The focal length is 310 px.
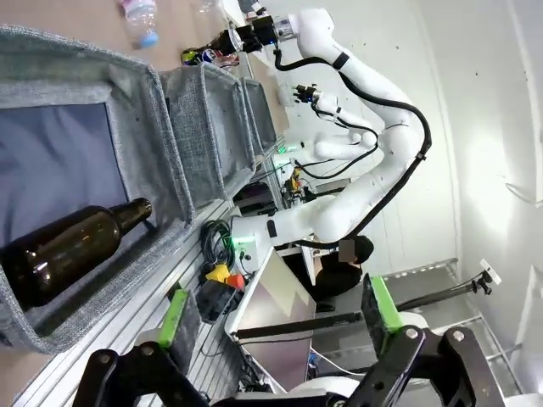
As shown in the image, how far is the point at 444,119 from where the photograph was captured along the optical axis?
297.5cm

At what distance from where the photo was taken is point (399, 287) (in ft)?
11.536

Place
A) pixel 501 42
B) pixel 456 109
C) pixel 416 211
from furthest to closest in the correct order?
pixel 416 211, pixel 456 109, pixel 501 42

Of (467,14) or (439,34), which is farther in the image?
(439,34)

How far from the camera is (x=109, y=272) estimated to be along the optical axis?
287 millimetres

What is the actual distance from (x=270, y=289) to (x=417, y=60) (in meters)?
3.047

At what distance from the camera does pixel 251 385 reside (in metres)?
0.747

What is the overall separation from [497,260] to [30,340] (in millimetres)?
3188

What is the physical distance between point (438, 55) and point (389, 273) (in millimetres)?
2708

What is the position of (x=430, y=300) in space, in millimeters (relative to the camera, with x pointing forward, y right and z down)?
(560, 332, 191)

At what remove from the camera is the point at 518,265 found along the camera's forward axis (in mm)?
1918

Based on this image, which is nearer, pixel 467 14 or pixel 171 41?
pixel 171 41

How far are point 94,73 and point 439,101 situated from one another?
3511 millimetres

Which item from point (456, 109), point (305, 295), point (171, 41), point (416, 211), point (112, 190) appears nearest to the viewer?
point (112, 190)

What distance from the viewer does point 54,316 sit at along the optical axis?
0.202 m

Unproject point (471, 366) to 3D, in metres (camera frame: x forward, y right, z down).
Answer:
(0.069, 0.060, 0.047)

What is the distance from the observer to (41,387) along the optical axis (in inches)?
10.60

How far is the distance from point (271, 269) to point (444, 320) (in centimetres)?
264.1

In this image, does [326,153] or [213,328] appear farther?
[326,153]

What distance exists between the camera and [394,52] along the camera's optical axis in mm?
2855

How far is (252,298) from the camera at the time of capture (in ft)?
3.175

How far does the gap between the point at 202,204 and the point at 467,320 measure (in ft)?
10.695

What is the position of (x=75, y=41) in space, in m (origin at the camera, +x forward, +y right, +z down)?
(0.195, -0.165, -0.141)
